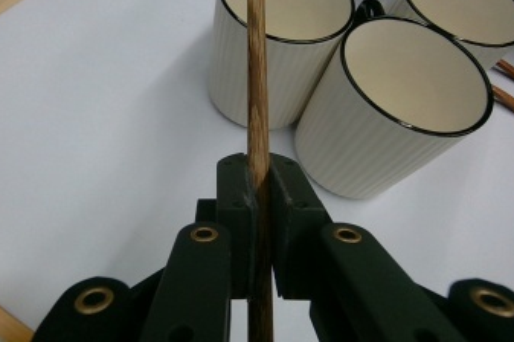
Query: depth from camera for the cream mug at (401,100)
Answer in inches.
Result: about 9.7 inches
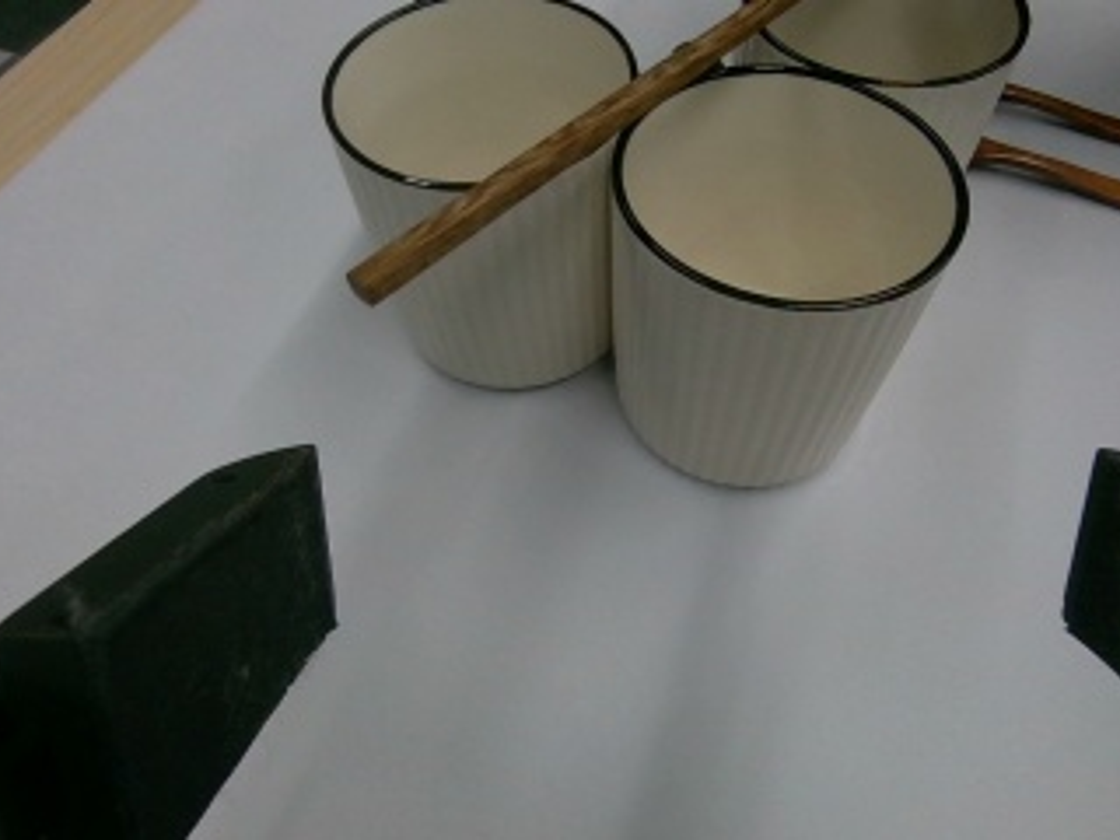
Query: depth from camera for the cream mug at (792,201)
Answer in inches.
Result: about 9.5 inches
